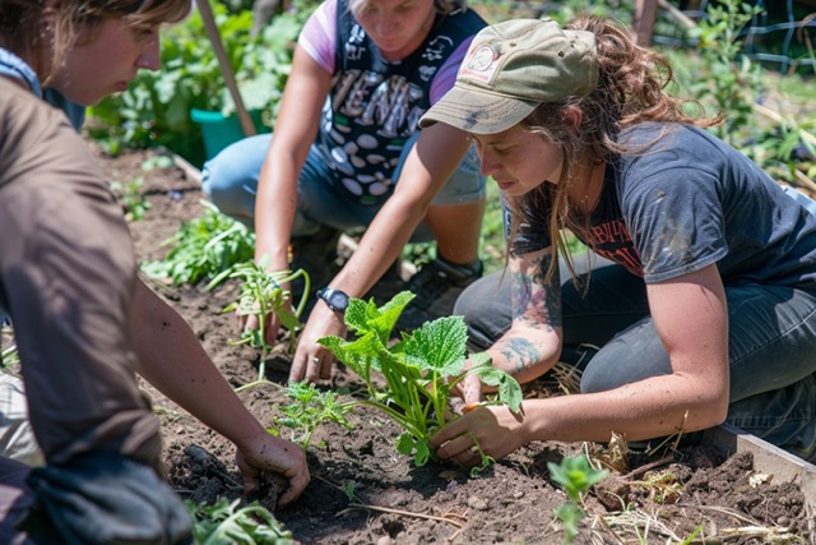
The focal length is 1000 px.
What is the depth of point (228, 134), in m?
4.945
